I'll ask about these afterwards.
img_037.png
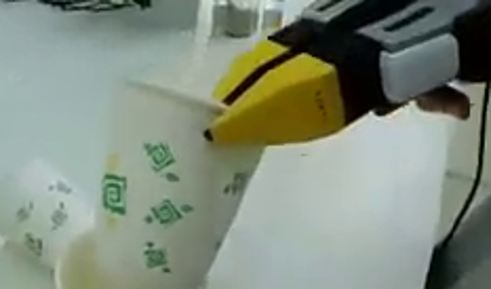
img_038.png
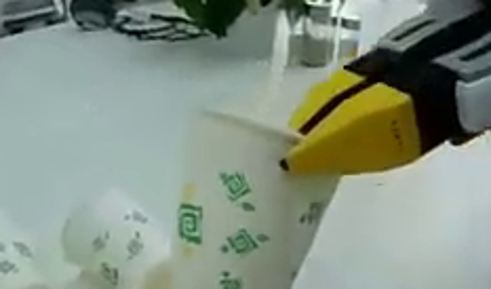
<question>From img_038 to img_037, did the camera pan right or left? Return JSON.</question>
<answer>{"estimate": "right"}</answer>
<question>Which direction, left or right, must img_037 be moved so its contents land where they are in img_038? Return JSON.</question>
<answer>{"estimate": "right"}</answer>
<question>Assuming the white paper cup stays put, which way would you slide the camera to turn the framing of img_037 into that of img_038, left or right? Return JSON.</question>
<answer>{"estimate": "left"}</answer>
